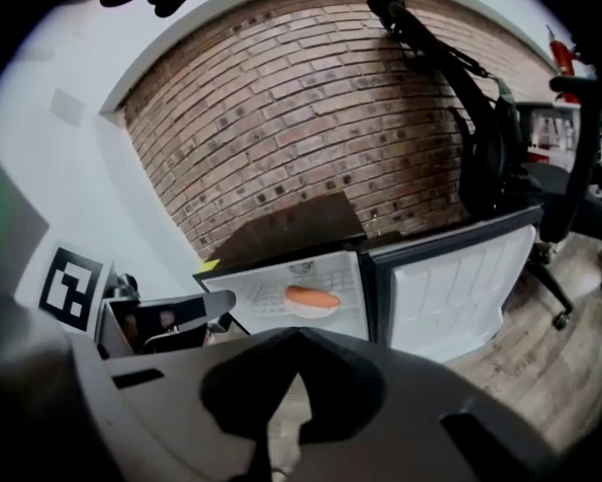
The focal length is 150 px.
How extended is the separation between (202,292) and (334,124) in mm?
1032

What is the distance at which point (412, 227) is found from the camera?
2.206 feet

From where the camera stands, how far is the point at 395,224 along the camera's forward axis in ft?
2.196

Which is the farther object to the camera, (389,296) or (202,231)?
(202,231)

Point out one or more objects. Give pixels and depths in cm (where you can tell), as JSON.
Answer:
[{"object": "plate", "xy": [309, 311]}, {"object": "fridge", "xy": [278, 227], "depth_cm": 40.8}, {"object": "brick wall", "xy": [309, 110], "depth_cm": 47.3}, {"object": "shelf", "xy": [248, 303]}]

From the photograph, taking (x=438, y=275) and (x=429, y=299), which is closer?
(x=438, y=275)

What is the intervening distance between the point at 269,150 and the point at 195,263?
71.6cm

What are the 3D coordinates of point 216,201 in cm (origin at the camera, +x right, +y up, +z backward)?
(-38.8, 18.6, -63.4)

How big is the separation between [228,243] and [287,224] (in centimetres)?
21.2

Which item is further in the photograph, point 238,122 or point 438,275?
point 238,122

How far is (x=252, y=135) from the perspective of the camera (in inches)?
20.24

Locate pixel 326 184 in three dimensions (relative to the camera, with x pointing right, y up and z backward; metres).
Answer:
(0.104, 0.231, -0.602)

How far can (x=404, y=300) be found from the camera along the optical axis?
0.199 m

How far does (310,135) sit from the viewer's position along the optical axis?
1.690ft

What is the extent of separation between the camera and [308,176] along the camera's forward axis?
0.588 metres

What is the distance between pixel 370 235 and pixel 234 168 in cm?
68.6

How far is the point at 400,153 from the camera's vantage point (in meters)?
0.523

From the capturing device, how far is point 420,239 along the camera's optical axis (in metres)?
0.164
